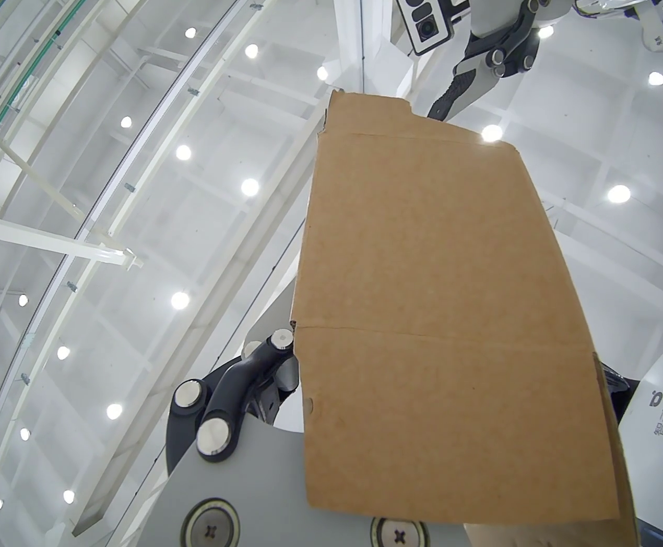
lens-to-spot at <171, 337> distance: 314.3 cm
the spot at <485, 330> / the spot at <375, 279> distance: 3.0 cm
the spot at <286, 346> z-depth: 8.3 cm
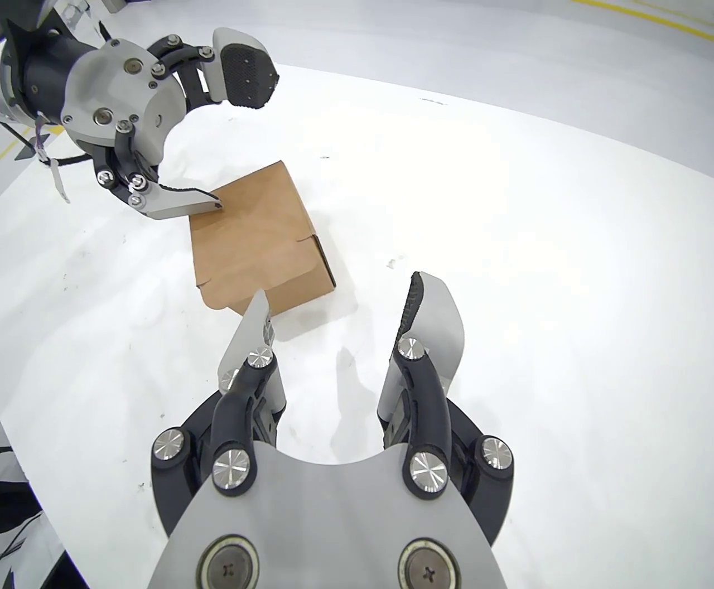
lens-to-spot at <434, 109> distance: 30.7 cm
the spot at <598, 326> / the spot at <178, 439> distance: 26.0 cm
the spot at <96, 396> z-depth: 23.6 cm
